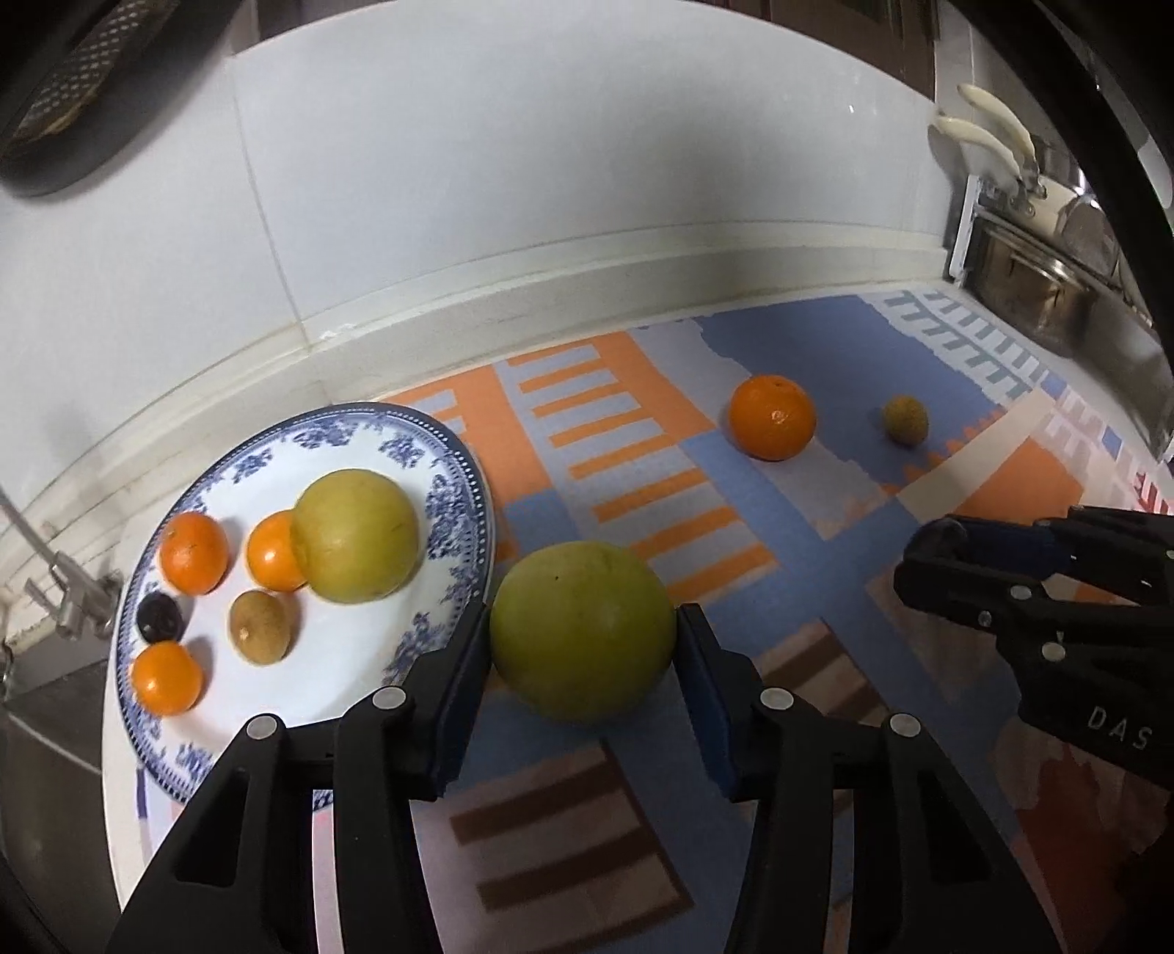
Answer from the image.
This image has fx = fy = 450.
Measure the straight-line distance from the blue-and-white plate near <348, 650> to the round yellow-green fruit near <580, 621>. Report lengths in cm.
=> 9.9
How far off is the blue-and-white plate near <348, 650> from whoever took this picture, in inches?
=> 5.6
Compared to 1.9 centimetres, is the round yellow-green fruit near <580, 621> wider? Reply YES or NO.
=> YES
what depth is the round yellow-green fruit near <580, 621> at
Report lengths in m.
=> 0.099
